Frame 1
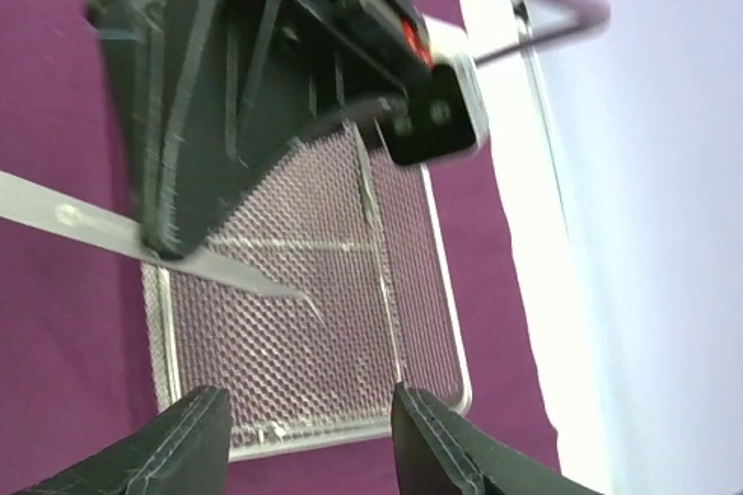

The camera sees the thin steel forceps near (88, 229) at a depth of 14 cm.
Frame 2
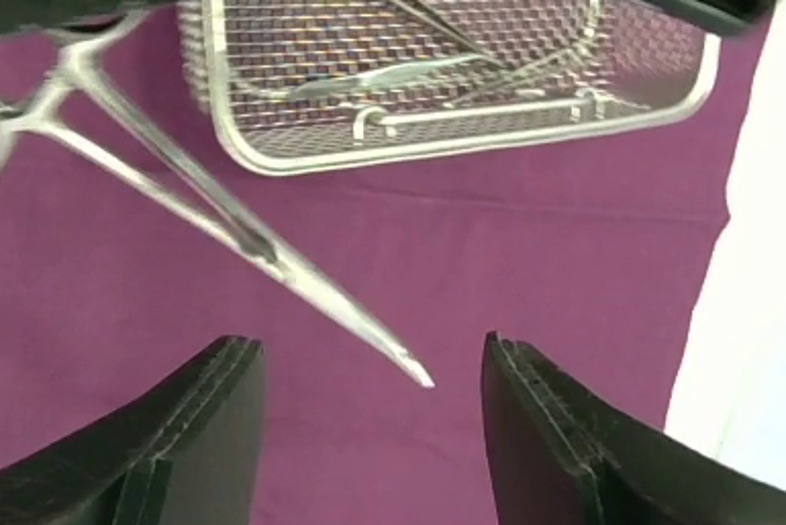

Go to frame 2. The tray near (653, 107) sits 39 cm from the camera.
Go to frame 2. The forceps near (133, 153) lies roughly 21 cm from the fingertips.
